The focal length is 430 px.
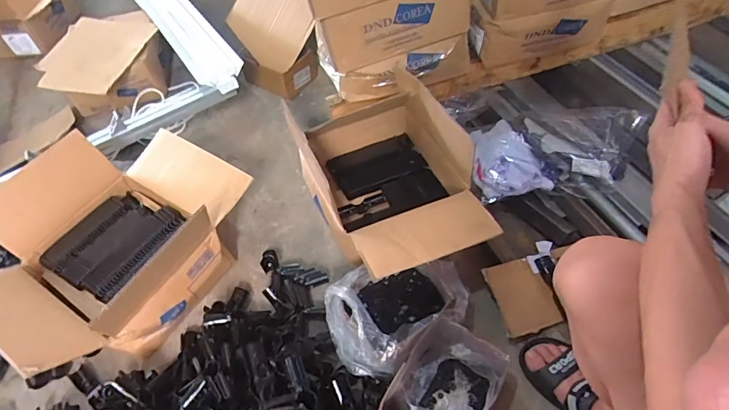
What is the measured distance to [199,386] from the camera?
704 mm

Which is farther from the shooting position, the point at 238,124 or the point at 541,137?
the point at 238,124

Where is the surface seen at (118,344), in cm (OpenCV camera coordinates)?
(-46.6, 26.5, 82.3)

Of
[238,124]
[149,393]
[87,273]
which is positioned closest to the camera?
[149,393]

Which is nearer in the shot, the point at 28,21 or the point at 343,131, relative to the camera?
the point at 343,131

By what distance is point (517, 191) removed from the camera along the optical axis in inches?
37.48

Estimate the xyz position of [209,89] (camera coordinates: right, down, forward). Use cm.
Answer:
(-39.7, -29.6, 110.8)

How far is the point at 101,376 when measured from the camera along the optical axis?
0.864m

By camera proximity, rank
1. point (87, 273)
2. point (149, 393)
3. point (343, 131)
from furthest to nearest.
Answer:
1. point (343, 131)
2. point (87, 273)
3. point (149, 393)

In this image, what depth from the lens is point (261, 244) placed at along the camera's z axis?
39.98 inches

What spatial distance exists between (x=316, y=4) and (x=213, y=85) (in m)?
0.409

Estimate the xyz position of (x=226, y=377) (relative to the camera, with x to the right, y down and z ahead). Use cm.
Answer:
(-23.0, 28.7, 72.2)

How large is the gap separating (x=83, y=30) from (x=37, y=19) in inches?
12.43

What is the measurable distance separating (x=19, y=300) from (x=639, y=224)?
1215 mm

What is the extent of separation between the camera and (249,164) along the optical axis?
1.159 meters

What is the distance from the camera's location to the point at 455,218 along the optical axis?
0.838m

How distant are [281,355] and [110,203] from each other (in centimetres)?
57.8

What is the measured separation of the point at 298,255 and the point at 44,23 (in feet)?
4.338

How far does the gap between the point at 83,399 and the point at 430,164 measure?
86.7cm

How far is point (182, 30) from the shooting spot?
3.983 feet

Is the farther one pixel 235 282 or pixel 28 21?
pixel 28 21

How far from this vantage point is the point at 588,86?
3.930ft

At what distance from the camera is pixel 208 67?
43.26 inches
